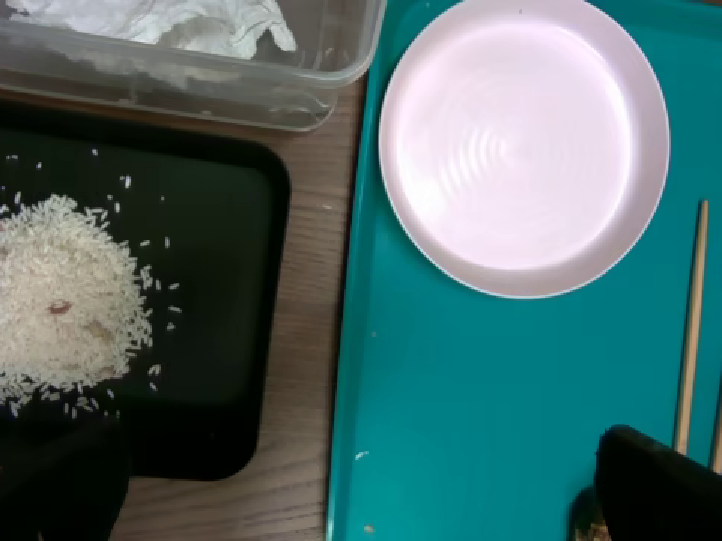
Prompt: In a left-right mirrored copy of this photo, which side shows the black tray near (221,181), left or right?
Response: right

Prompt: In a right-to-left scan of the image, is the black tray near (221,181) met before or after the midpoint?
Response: after

